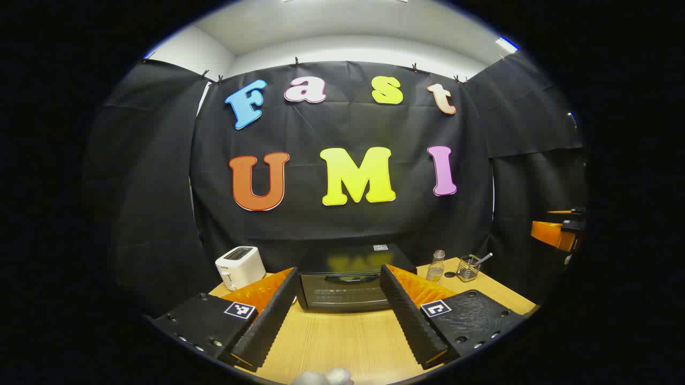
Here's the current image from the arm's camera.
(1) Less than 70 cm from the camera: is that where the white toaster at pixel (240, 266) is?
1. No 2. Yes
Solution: 2. Yes
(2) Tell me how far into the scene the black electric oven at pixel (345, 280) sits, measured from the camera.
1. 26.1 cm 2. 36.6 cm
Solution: 2. 36.6 cm
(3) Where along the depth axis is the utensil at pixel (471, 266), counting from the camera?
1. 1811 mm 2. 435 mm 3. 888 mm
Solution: 2. 435 mm
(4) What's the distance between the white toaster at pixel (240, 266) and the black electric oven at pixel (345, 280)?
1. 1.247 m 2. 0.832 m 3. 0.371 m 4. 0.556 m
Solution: 3. 0.371 m
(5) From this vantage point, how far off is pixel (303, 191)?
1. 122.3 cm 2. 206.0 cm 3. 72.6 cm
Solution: 3. 72.6 cm
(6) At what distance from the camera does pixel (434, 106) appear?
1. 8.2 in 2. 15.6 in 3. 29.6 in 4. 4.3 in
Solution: 3. 29.6 in
